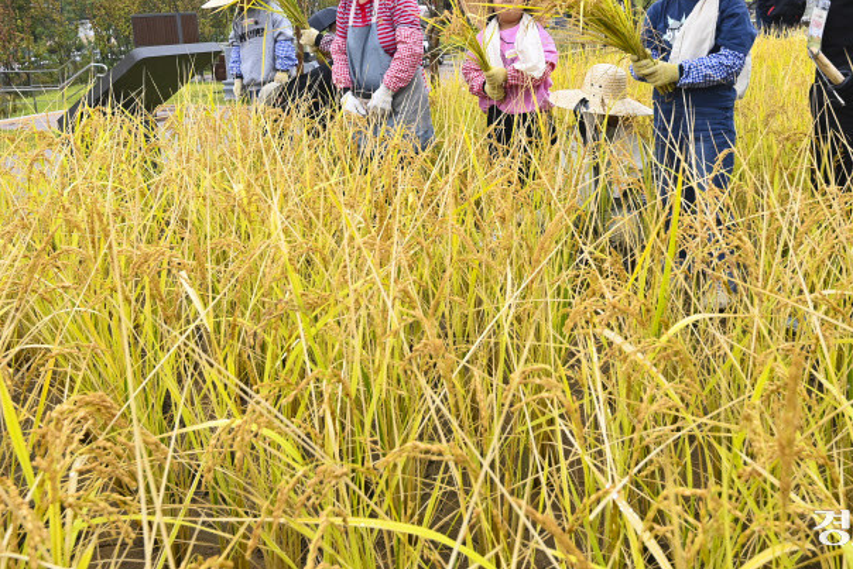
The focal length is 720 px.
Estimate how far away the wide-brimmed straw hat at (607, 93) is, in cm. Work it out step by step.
Endpoints: (549, 99), (651, 109)
True span: about 39.8 cm
Span in the image = sqrt((651 - 549)^2 + (109 - 99)^2) = 102 px
Depth = focal length * true span / span in the image = 720 * 39.8 / 102 = 280.9 cm
